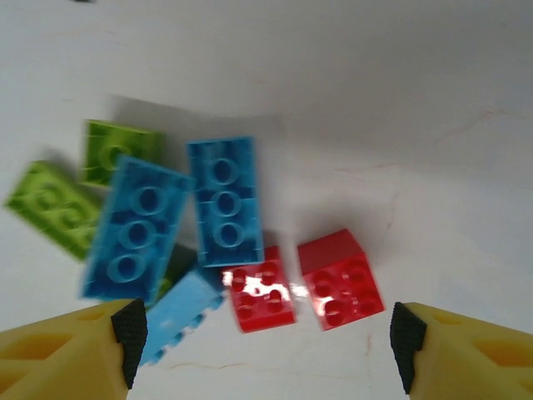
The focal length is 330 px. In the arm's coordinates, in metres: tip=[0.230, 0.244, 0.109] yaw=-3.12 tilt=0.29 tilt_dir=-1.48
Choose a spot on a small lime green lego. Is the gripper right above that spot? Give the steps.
Small lime green lego: at (47, 197)
Spot straight below the gripper: (272, 229)
Offset right in the picture ≈ -0.124 m
Offset up in the picture ≈ 0.019 m
Picture right, in the arm's axes = (cos(yaw), sin(yaw)) = (cos(-3.12), sin(-3.12)) = (-1.000, -0.022)
Picture up, in the arm's axes = (-sin(yaw), cos(yaw)) = (0.022, -1.000)
Move = offset right · picture right + offset up · picture up = -0.124 · (-1.000, -0.022) + 0.019 · (0.022, -1.000) = (0.124, -0.016) m
New position = tip + move = (0.230, 0.244) + (0.124, -0.016) = (0.354, 0.228) m
Length of the move = √(0.124² + (-0.016)²) = 0.125 m
Lined up (within 0.02 m)? 0.125 ≥ 0.02, so no
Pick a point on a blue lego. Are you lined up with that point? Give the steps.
Blue lego: at (222, 168)
Spot straight below the gripper: (272, 229)
Offset right in the picture ≈ -0.024 m
Offset up in the picture ≈ 0.037 m
Picture right, in the arm's axes = (cos(yaw), sin(yaw)) = (cos(-3.12), sin(-3.12)) = (-1.000, -0.022)
Picture up, in the arm's axes = (-sin(yaw), cos(yaw)) = (0.022, -1.000)
Move = offset right · picture right + offset up · picture up = -0.024 · (-1.000, -0.022) + 0.037 · (0.022, -1.000) = (0.025, -0.036) m
New position = tip + move = (0.230, 0.244) + (0.025, -0.036) = (0.255, 0.208) m
Length of the move = √(0.025² + (-0.036)²) = 0.044 m
Lined up (within 0.02 m)? 0.044 ≥ 0.02, so no
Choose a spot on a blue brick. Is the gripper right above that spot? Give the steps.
Blue brick: at (196, 293)
Spot straight below the gripper: (272, 229)
Offset right in the picture ≈ -0.037 m
Offset up in the picture ≈ -0.024 m
Picture right, in the arm's axes = (cos(yaw), sin(yaw)) = (cos(-3.12), sin(-3.12)) = (-1.000, -0.022)
Picture up, in the arm's axes = (-sin(yaw), cos(yaw)) = (0.022, -1.000)
Move = offset right · picture right + offset up · picture up = -0.037 · (-1.000, -0.022) + (-0.024) · (0.022, -1.000) = (0.036, 0.025) m
New position = tip + move = (0.230, 0.244) + (0.036, 0.025) = (0.266, 0.269) m
Length of the move = √(0.036² + 0.025²) = 0.044 m
Lined up (within 0.02 m)? 0.044 ≥ 0.02, so no
